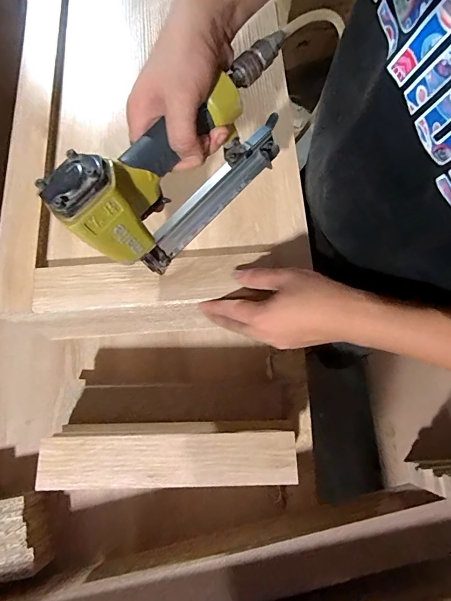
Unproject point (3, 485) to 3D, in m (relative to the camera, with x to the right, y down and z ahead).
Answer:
(-0.313, 0.261, 0.519)

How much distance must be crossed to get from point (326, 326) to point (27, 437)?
469 millimetres

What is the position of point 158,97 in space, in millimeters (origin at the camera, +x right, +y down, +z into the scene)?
(-58, -174, 316)

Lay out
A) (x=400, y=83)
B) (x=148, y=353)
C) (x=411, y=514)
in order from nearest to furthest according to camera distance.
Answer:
(x=400, y=83), (x=411, y=514), (x=148, y=353)

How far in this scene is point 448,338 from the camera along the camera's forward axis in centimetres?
33.0

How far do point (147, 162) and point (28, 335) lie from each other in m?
0.40

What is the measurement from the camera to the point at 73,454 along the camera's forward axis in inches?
16.81

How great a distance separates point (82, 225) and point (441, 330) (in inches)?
12.91

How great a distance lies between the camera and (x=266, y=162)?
0.44 metres

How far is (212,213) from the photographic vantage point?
1.424ft

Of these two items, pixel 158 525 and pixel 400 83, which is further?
pixel 158 525

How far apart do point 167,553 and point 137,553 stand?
0.153ft

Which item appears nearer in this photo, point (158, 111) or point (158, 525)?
point (158, 111)

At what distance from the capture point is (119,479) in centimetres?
41.9

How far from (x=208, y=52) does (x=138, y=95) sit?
69 mm

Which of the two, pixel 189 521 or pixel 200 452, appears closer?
pixel 200 452

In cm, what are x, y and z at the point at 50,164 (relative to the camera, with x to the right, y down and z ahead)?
(-25.2, -19.5, 53.2)

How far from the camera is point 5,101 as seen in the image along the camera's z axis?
683 mm

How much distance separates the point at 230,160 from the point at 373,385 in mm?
1181

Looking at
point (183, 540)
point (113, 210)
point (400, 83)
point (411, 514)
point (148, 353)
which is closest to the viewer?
point (400, 83)

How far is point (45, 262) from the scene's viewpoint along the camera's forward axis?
1.565 ft

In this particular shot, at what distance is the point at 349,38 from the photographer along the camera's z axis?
32.6 cm

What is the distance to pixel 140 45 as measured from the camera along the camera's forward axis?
595mm
